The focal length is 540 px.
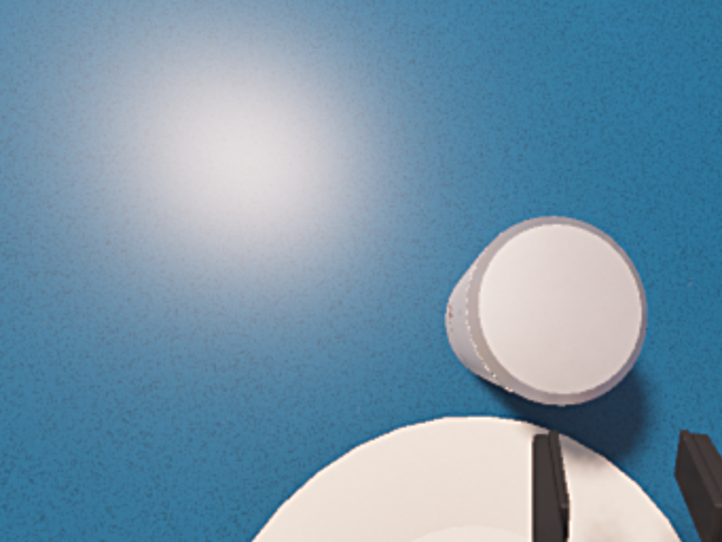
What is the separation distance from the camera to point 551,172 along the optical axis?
310 millimetres

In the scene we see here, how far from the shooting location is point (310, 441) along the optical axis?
30.6cm

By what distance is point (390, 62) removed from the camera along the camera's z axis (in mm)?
328

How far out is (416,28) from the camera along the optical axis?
0.329 meters

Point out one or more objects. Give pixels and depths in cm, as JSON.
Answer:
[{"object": "can", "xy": [549, 312], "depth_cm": 18.2}]

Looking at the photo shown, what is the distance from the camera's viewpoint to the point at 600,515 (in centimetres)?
27.5

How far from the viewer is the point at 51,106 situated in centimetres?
34.4
